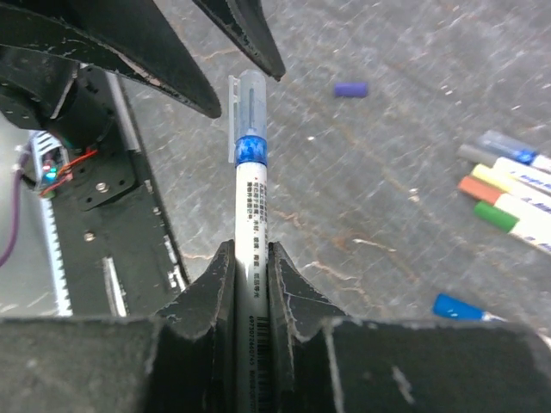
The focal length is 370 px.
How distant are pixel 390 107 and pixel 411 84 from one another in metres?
0.031

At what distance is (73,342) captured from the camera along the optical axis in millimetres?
32

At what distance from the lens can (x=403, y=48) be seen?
37.7cm

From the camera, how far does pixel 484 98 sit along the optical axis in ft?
1.115

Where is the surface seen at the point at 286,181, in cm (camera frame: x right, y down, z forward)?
(1.0, -2.3, 35.1)

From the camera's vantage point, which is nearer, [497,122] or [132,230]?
[497,122]

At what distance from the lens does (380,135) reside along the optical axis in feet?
1.141

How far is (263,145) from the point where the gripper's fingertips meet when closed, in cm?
4.1

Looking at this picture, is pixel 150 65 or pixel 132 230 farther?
pixel 132 230

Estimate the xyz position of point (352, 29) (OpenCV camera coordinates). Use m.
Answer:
(0.082, -0.188, 0.399)

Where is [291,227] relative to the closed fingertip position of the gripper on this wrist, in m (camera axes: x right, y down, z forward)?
(0.023, 0.002, 0.184)

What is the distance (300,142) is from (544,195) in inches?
7.98

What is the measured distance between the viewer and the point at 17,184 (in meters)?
0.418

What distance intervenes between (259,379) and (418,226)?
0.799 ft

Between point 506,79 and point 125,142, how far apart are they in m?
0.380

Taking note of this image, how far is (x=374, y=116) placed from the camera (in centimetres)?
35.6

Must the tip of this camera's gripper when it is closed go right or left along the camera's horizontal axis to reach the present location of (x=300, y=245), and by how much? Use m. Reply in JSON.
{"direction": "right", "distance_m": 0.030}

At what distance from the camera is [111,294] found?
0.342 m

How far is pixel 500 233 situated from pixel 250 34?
25.4cm

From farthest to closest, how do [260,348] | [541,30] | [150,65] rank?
1. [541,30]
2. [150,65]
3. [260,348]

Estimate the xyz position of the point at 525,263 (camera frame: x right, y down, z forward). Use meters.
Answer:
(0.187, 0.043, 0.285)

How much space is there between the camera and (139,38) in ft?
0.500

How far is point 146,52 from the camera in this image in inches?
6.04

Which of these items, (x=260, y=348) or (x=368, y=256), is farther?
(x=368, y=256)

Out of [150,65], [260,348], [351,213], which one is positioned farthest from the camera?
[351,213]

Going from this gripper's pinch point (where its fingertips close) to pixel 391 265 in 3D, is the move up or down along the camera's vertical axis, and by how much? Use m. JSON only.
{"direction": "down", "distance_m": 0.030}

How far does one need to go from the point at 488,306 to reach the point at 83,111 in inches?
15.88
